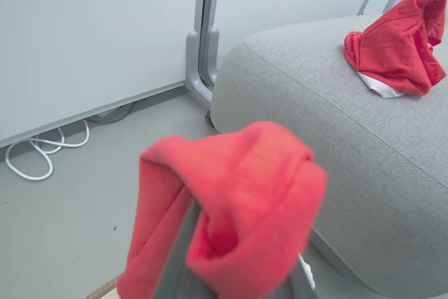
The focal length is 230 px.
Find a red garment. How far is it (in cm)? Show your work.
Position in the image: (387, 51)
Endpoints: (394, 89), (395, 5)
Span in the image = sqrt((395 - 394)^2 + (89 - 5)^2) = 84 px
Actual span ≈ 12.5 cm
Distance from the camera = focal length * actual span / span in the image = 230 * 12.5 / 84 = 34.2 cm
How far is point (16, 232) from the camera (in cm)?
44.9
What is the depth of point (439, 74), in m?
0.35
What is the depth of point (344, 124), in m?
0.34
